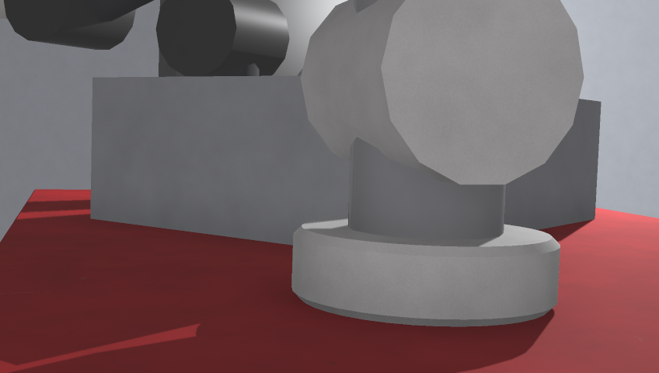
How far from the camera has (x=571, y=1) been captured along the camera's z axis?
3628 mm

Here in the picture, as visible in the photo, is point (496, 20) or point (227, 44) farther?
point (227, 44)

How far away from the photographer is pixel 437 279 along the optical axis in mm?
380

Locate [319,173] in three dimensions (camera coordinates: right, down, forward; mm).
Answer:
(-7, -9, 617)

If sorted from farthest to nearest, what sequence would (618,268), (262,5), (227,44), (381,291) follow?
1. (262,5)
2. (227,44)
3. (618,268)
4. (381,291)

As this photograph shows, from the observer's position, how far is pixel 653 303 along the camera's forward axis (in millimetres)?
455

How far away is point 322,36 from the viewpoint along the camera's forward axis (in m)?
0.454

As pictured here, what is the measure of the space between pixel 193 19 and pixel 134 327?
0.623m

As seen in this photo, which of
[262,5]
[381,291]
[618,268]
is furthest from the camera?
[262,5]

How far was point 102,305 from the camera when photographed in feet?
1.332

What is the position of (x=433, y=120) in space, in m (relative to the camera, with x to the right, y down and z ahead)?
(0.045, -0.028, 0.381)

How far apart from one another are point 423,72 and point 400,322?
0.108 meters

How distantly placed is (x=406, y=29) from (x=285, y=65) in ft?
7.274

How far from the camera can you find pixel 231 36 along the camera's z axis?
0.917 meters

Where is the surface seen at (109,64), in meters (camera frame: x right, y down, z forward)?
(-0.925, -0.512, 3.744)

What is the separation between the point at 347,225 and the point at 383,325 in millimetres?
80

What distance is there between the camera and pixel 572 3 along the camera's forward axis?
362.8 cm

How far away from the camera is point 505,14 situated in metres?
0.390

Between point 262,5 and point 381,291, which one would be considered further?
point 262,5

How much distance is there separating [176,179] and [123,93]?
91 mm

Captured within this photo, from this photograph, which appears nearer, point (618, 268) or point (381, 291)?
point (381, 291)

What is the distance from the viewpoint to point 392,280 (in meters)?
0.383

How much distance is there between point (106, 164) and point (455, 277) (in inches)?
17.36
